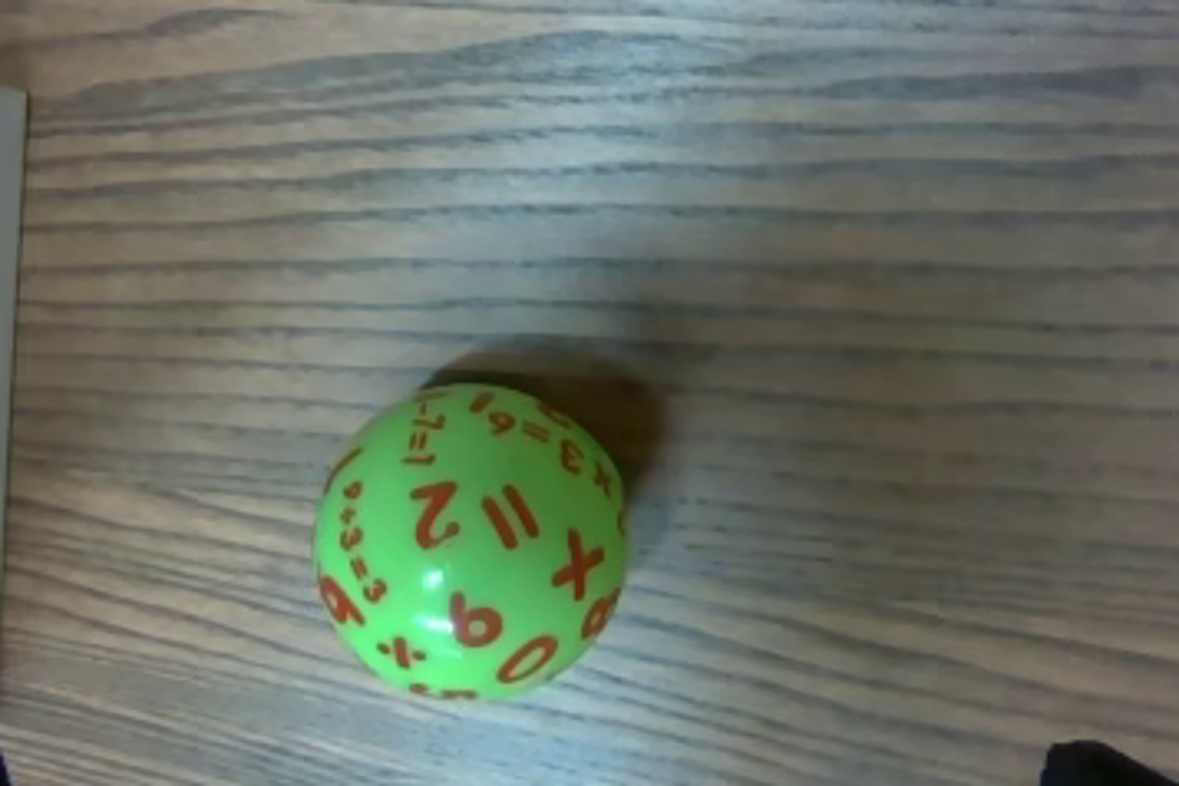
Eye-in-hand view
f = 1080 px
How wide is the green numbered ball, for grasping purposes? Round it. Don't use digits.
six centimetres
the depth at the green numbered ball? Round it. Don't use digits.
twenty centimetres
